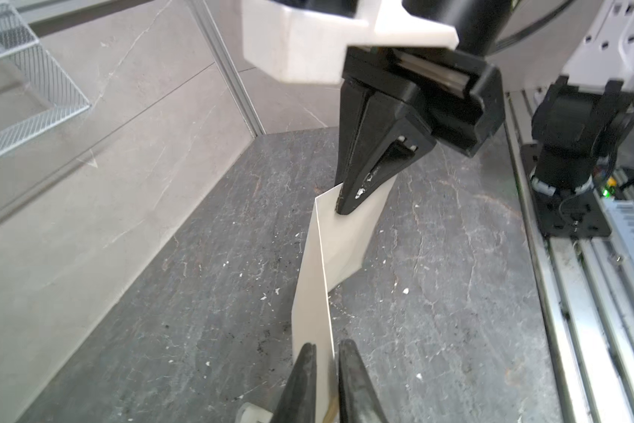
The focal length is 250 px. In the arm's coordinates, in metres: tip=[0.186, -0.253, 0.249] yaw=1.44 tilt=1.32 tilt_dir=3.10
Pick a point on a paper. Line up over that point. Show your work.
Paper: at (339, 234)
Spot straight below the gripper: (325, 359)
Error right in the image ≈ -0.002 m
Error up in the image ≈ 0.102 m
Image right, in the arm's axes = (cos(yaw), sin(yaw)) = (cos(1.44), sin(1.44)) = (0.130, 0.991)
Image up, in the arm's axes = (-sin(yaw), cos(yaw)) = (-0.991, 0.130)
Move = error right × image right + error up × image up = -0.002 × (0.130, 0.991) + 0.102 × (-0.991, 0.130) = (-0.101, 0.011) m
New position = tip + move = (0.186, -0.253) + (-0.101, 0.011) = (0.085, -0.242) m
Length of the move = √((-0.101)² + 0.011²) = 0.102 m
Already lined up (within 0.02 m)? 0.102 ≥ 0.02, so no
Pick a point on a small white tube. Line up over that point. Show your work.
Small white tube: at (254, 417)
Spot straight below the gripper: (325, 359)
Error right in the image ≈ -0.154 m
Error up in the image ≈ 0.033 m (measured parallel to the ground, though from here the point appears below the landing spot)
Image right, in the arm's axes = (cos(yaw), sin(yaw)) = (cos(1.44), sin(1.44)) = (0.130, 0.991)
Image up, in the arm's axes = (-sin(yaw), cos(yaw)) = (-0.991, 0.130)
Move = error right × image right + error up × image up = -0.154 × (0.130, 0.991) + 0.033 × (-0.991, 0.130) = (-0.053, -0.148) m
New position = tip + move = (0.186, -0.253) + (-0.053, -0.148) = (0.133, -0.401) m
Length of the move = √((-0.053)² + (-0.148)²) = 0.157 m
Already lined up (within 0.02 m)? 0.157 ≥ 0.02, so no
